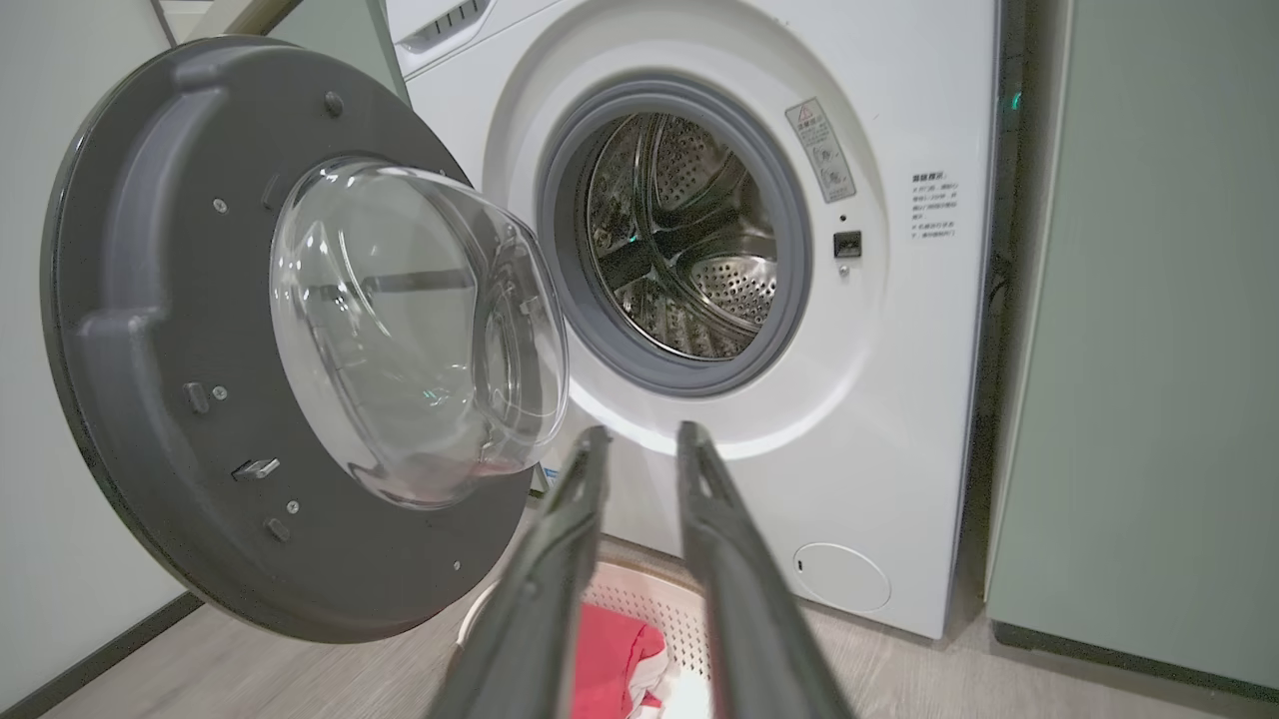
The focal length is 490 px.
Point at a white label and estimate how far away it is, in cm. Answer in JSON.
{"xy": [805, 116], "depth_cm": 38.4}
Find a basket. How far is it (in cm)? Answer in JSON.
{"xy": [624, 590], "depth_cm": 59.8}
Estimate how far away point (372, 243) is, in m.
0.32
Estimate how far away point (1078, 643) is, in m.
0.47
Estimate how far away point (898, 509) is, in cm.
49.5
